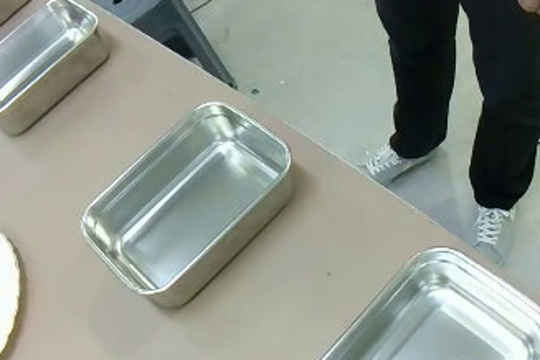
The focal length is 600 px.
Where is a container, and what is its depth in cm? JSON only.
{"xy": [172, 220], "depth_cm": 57.8}
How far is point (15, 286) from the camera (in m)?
0.571
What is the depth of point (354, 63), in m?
1.824
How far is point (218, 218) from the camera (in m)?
0.564
